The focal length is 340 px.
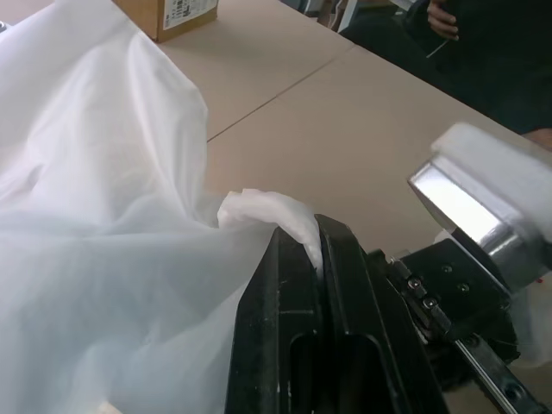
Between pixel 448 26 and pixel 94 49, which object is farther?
pixel 448 26

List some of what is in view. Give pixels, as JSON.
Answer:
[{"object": "seated person", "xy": [483, 52]}]

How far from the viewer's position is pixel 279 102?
36.3 centimetres

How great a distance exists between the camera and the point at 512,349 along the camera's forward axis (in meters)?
0.122

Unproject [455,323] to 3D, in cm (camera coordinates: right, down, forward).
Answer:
(5.8, 3.7, 10.9)

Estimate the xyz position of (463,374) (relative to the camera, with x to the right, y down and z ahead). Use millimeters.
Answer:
(65, 58, 117)

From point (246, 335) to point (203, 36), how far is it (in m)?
0.426

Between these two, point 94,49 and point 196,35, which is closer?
point 94,49

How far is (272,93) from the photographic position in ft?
1.215

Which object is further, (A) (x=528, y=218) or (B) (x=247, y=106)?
(B) (x=247, y=106)

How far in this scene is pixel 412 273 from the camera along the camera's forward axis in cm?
11.8

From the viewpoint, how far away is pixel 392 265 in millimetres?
124

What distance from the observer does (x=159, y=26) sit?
35.6 cm

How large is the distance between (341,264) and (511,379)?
0.087 m

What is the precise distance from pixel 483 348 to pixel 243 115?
275mm

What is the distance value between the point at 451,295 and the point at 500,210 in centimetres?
3.2

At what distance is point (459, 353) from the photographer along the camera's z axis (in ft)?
0.373

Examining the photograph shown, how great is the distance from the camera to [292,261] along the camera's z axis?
6.8 centimetres
